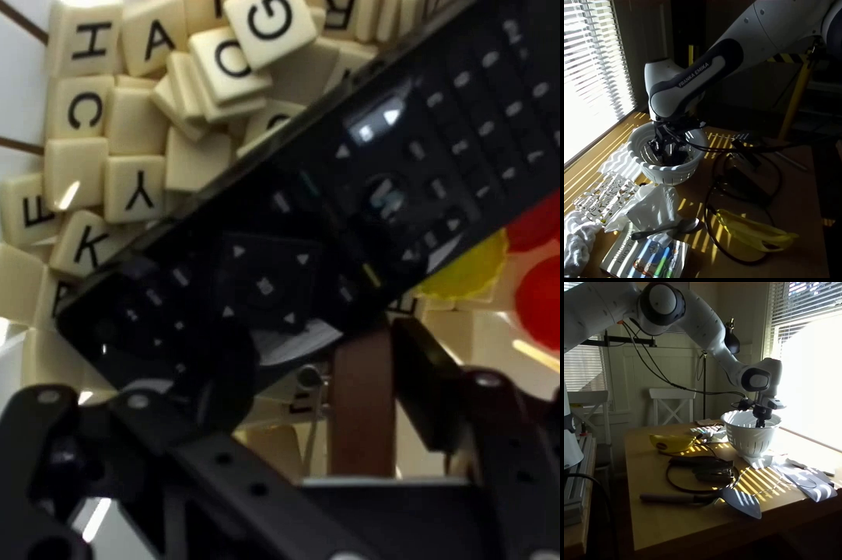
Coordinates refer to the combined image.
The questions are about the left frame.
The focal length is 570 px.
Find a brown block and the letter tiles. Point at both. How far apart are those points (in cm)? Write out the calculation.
Brown block: pixel (364, 412), depth ≈ 14.8 cm
Letter tiles: pixel (136, 112), depth ≈ 15.7 cm
Offset across the image ≈ 10.1 cm
Depth offset = 15.7 − 14.8 = 0.9 cm
Distance = √(offset across the image² + depth offset²) = √(10.1² + 0.9²) = 10.1 cm
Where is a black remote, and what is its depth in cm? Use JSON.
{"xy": [357, 187], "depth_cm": 14.0}
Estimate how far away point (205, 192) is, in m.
0.147
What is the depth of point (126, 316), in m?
0.146
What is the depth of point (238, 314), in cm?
14.7
